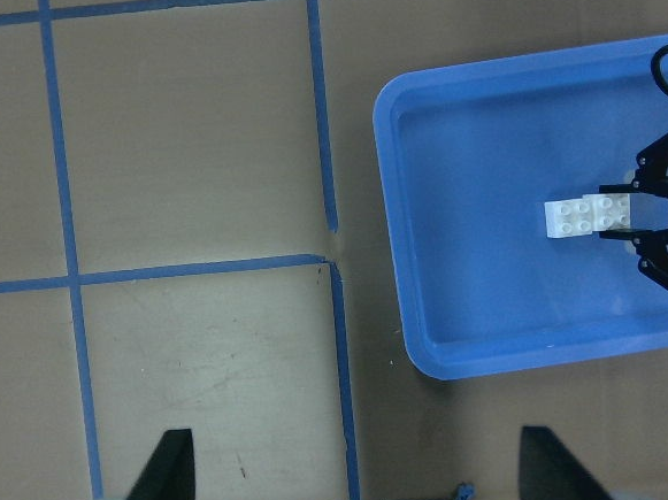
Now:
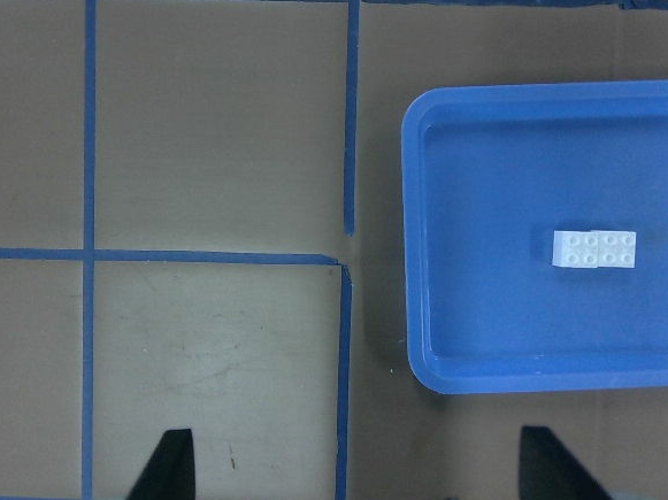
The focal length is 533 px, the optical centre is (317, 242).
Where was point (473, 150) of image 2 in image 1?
[448, 131]
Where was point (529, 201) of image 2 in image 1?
[511, 177]
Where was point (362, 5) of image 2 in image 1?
out of view
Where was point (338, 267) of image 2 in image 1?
[326, 264]
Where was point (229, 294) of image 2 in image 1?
[219, 304]
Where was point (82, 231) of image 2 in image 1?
[64, 257]
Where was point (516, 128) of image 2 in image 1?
[490, 104]
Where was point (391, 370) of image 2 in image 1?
[390, 362]
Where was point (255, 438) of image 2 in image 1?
[263, 445]
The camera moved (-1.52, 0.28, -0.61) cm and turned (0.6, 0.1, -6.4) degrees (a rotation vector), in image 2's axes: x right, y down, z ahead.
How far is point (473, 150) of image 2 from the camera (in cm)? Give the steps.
In image 1: (448, 131)
Lens distortion: small
Corrected for the turn = (448, 131) rotated by (-0.6, -0.1, 6.4) degrees = (458, 152)
Shift in x = 458 - 473 = -15 px
Pixels from centre = 458 - 317 = 141 px
Depth = (focal length * move right - pixels from centre * move ahead) / shift = (533 * (-1.52) - 141 * (-0.61)) / (-15) = (-810.16 - (-86.01)) / (-15) = -724.15 / (-15) = 48.3 cm
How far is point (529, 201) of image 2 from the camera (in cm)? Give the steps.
In image 1: (511, 177)
Lens distortion: small
Corrected for the turn = (511, 177) rotated by (-0.6, -0.1, 6.4) degrees = (515, 205)
Shift in x = 515 - 529 = -14 px
Pixels from centre = 515 - 317 = 198 px
Depth = (focal length * move right - pixels from centre * move ahead) / shift = (533 * (-1.52) - 198 * (-0.61)) / (-14) = (-810.16 - (-120.78)) / (-14) = -689.38 / (-14) = 49.2 cm
